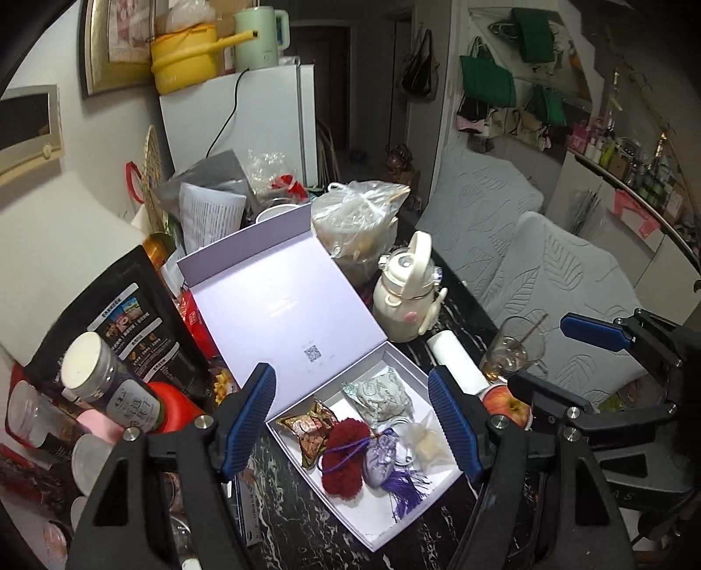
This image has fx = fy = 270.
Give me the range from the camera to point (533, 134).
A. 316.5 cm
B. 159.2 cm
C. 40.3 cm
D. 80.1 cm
B. 159.2 cm
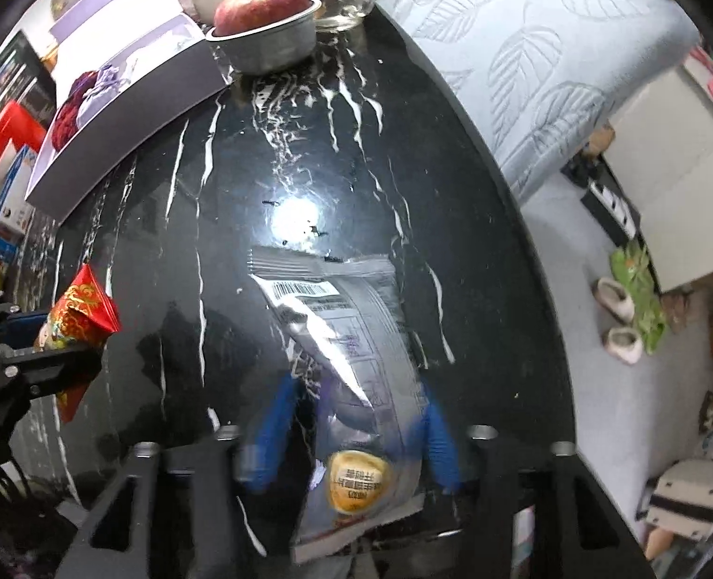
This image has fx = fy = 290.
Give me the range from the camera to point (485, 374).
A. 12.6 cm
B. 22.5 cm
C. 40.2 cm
A. 12.6 cm
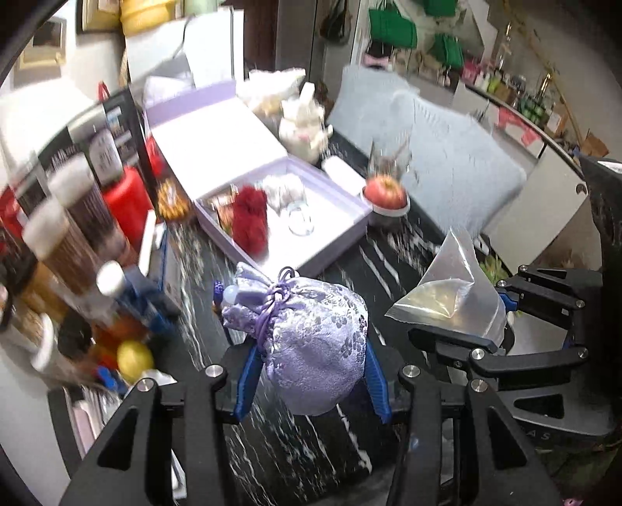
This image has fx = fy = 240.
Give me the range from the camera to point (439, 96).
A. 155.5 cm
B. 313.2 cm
A. 155.5 cm
